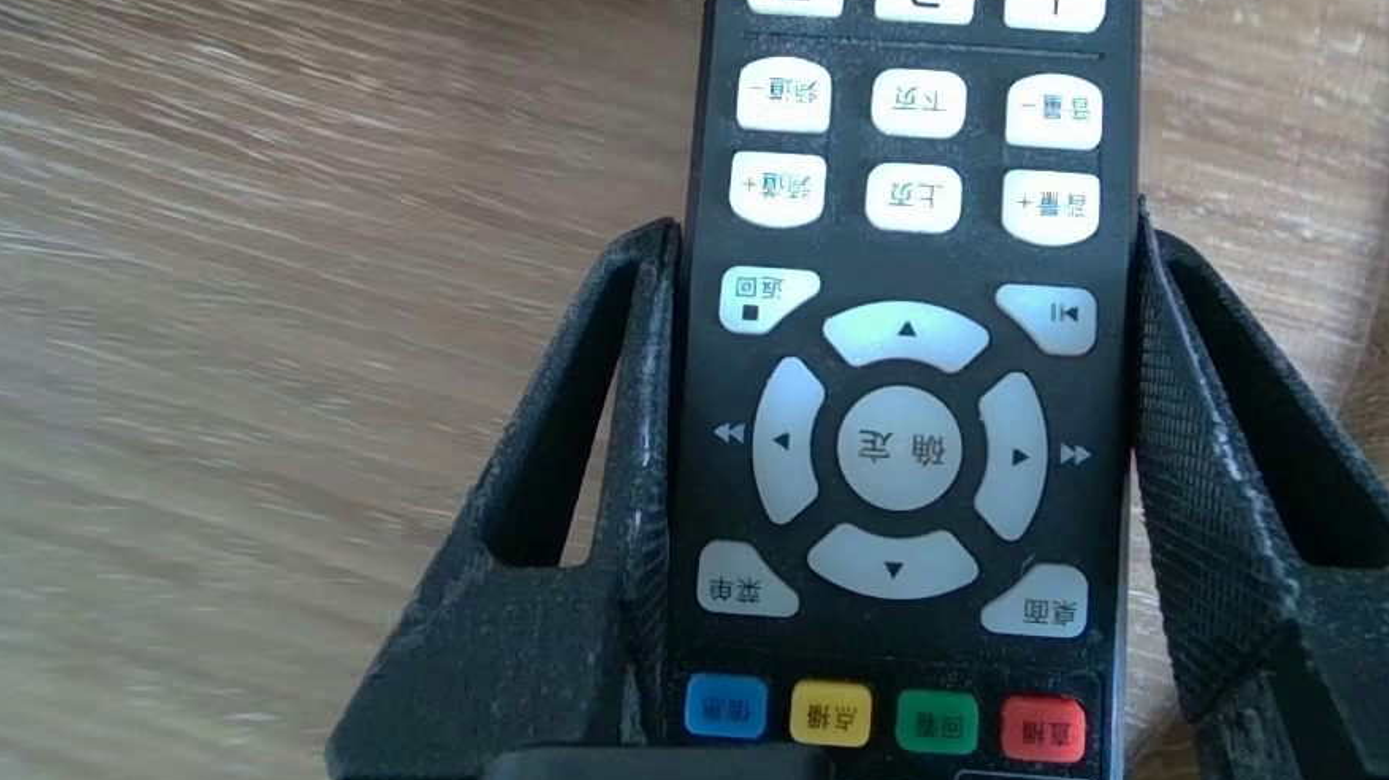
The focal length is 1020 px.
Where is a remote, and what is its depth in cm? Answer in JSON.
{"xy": [920, 102], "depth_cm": 9.7}
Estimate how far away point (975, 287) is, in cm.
9.5
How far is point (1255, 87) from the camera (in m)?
0.162
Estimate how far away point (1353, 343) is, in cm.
15.4
